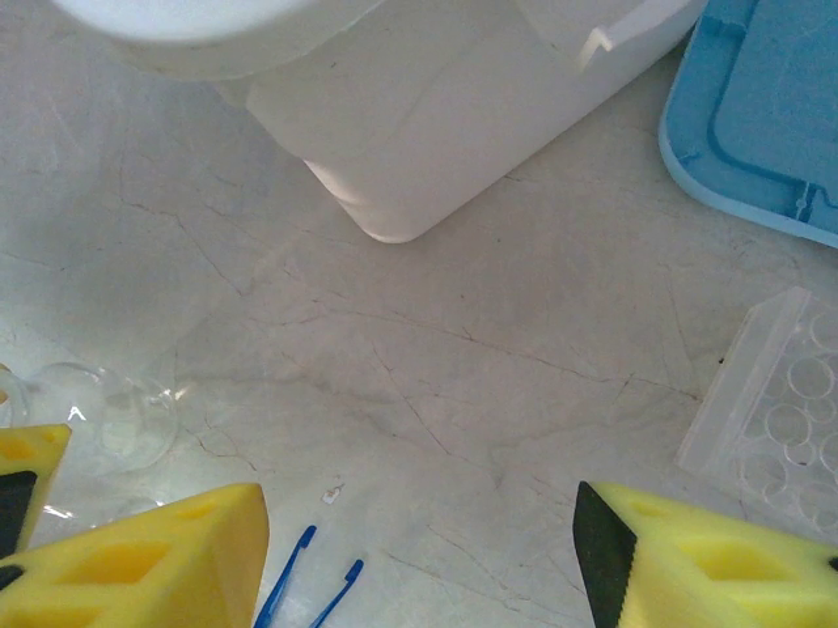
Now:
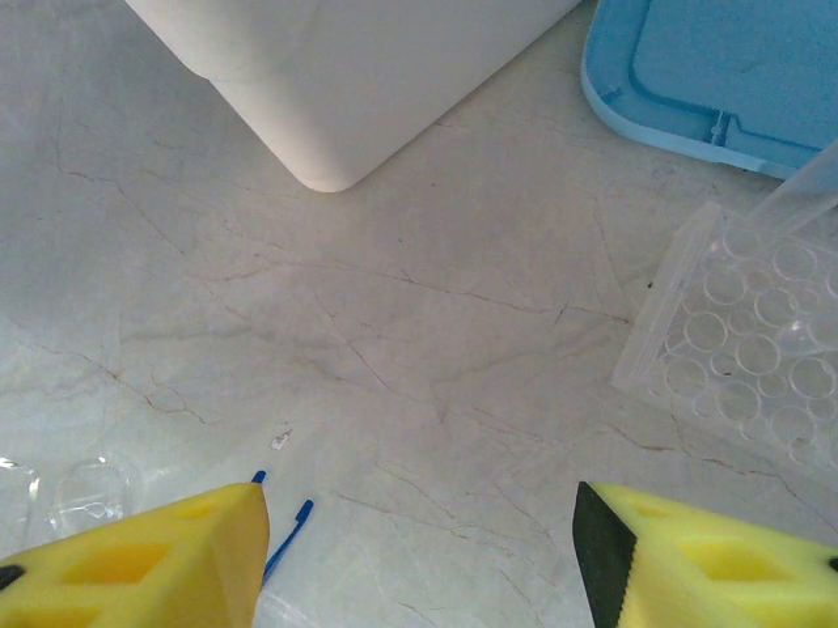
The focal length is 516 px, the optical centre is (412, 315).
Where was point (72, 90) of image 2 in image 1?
[137, 121]
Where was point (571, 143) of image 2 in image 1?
[644, 205]
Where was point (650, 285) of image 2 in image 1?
[721, 361]
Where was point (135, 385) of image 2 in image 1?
[188, 426]
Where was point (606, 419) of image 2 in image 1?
[669, 499]
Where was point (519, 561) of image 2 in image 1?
out of view
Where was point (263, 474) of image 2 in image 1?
[314, 529]
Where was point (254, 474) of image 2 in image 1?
[305, 528]
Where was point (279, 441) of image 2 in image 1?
[330, 495]
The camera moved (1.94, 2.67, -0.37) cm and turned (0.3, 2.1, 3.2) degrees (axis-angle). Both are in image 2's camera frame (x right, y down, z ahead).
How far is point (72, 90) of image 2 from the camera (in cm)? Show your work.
Match in image 1: (137, 121)
Lens distortion: small
Without the rotation = (137, 121) rotated by (-0.3, -2.1, -3.2) degrees = (102, 137)
Shift in y = 137 − 90 = 47 px
Pixels from centre = 137 − 315 = -178 px
Depth = (focal length × move down − pixels from centre × move ahead) ÷ shift = (516 × 2.67 − (-178) × (-0.37)) ÷ 47 = (1377.72 − 65.86) ÷ 47 = 1311.86 ÷ 47 = 27.9 cm
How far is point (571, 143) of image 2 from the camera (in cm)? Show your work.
Match in image 1: (644, 205)
Lens distortion: small
Without the rotation = (644, 205) rotated by (-0.3, -2.1, -3.2) degrees = (615, 197)
Shift in y = 197 − 143 = 54 px
Pixels from centre = 197 − 315 = -118 px
Depth = (focal length × move down − pixels from centre × move ahead) ÷ shift = (516 × 2.67 − (-118) × (-0.37)) ÷ 54 = (1377.72 − 43.66) ÷ 54 = 1334.06 ÷ 54 = 24.7 cm
